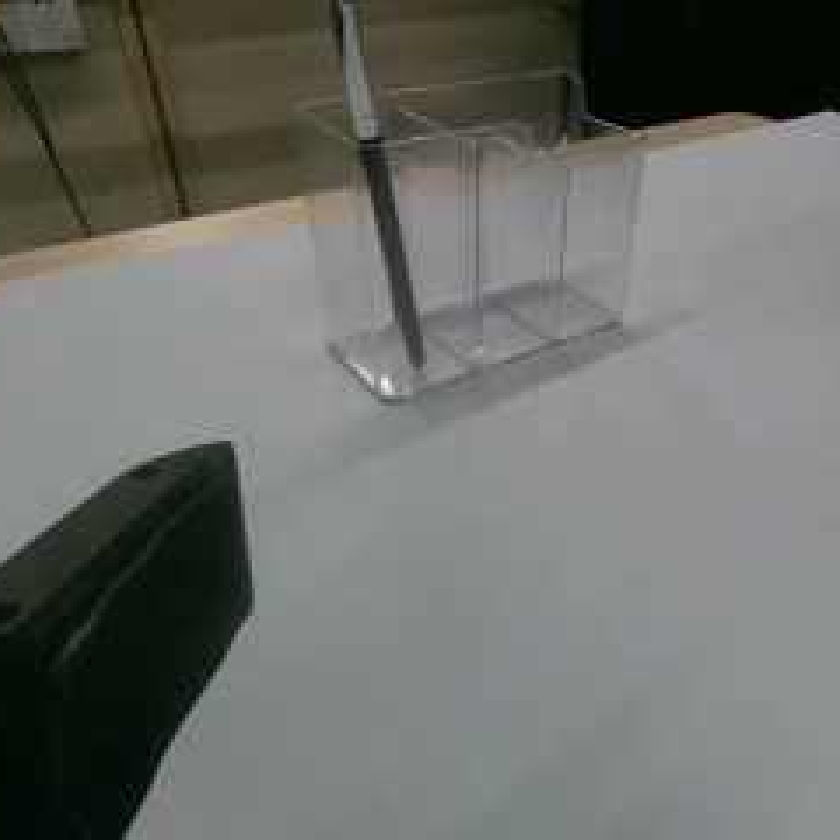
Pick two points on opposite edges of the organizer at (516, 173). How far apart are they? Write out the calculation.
Physical size ~ 13.3 cm
Edges: (317, 255), (636, 215)
Size in the image = sqrt((636 - 317)**2 + (255 - 215)**2) = 321 px
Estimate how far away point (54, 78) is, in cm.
119.5
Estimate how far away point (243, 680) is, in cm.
19.7
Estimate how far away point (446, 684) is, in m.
0.198
